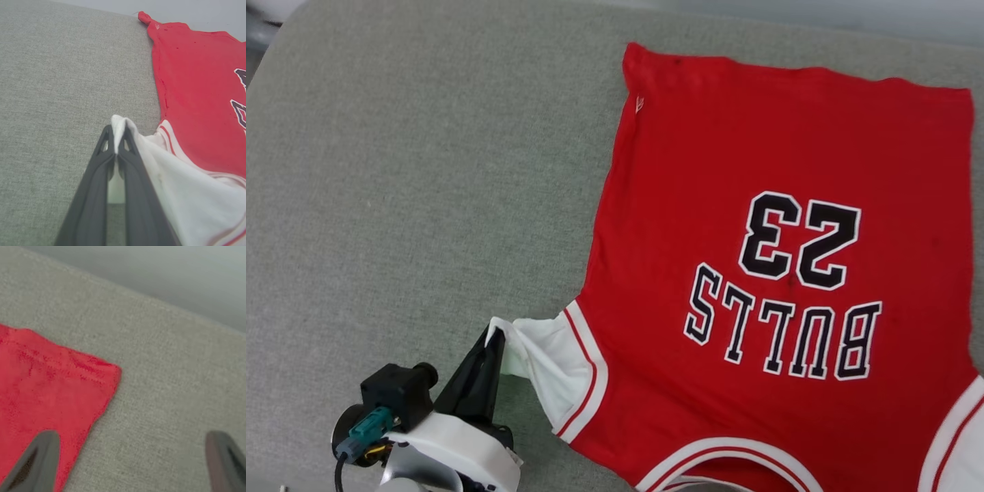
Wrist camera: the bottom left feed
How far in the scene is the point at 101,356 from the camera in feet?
0.94

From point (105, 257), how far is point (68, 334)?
10.19 inches

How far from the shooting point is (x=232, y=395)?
0.28 metres

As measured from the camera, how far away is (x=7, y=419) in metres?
0.26

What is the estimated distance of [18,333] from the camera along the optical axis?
287 millimetres

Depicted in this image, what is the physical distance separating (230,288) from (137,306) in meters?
0.22

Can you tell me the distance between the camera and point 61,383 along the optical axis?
10.73 inches

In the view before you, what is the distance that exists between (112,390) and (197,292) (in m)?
0.29

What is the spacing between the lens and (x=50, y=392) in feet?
0.88

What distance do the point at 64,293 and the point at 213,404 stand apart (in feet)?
0.49

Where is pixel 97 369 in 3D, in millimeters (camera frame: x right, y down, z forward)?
(-19, 0, 279)

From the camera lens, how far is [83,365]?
280 millimetres

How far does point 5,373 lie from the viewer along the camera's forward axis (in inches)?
10.72

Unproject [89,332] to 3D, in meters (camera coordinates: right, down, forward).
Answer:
(-0.026, -0.028, 0.296)

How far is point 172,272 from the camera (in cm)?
49.6

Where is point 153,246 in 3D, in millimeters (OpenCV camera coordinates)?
(38, -148, 472)
